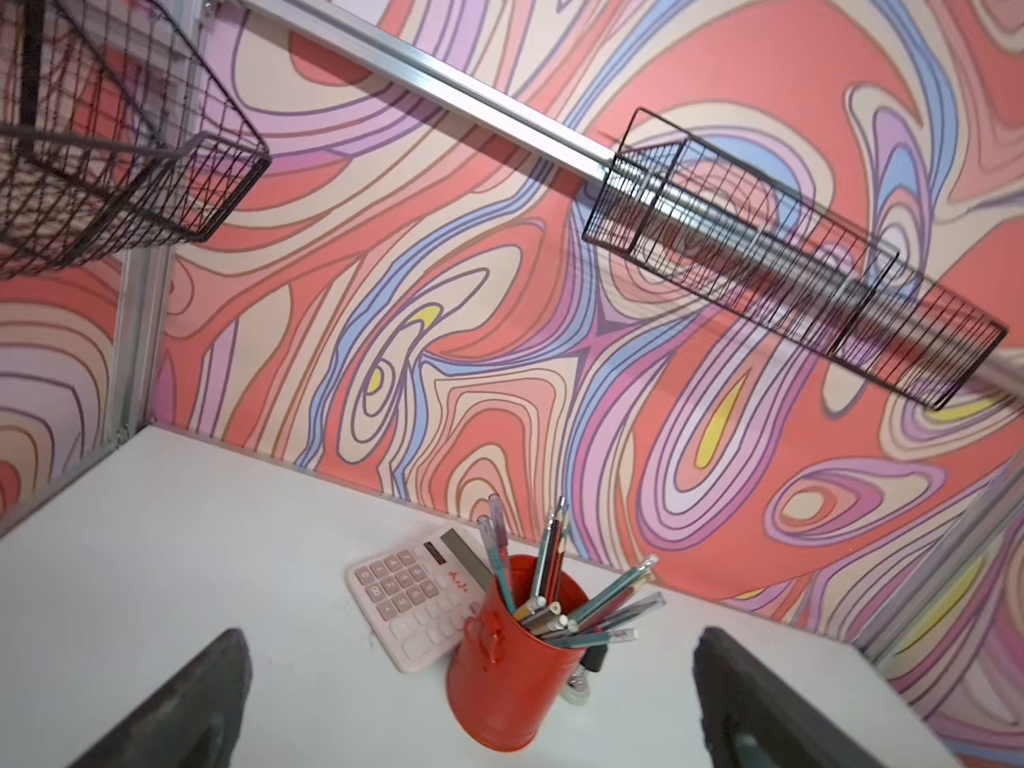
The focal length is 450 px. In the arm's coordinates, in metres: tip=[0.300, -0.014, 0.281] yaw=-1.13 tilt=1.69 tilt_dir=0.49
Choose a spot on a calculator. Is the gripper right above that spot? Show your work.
Calculator: pixel (414, 599)
Going straight down, the gripper lands: below the picture
Offset right in the picture ≈ 0.047 m
Offset up in the picture ≈ 0.293 m
Picture right, in the arm's axes = (cos(yaw), sin(yaw)) = (cos(-1.13), sin(-1.13)) = (0.427, -0.904)
Picture up, in the arm's axes = (-sin(yaw), cos(yaw)) = (0.904, 0.427)
Move = offset right × picture right + offset up × picture up = 0.047 × (0.427, -0.904) + 0.293 × (0.904, 0.427) = (0.285, 0.083) m
Goal = tip + move = (0.300, -0.014) + (0.285, 0.083) = (0.585, 0.069) m
Length of the move = √(0.285² + 0.083²) = 0.297 m
Lined up (within 0.02 m)? 0.297 ≥ 0.02, so no
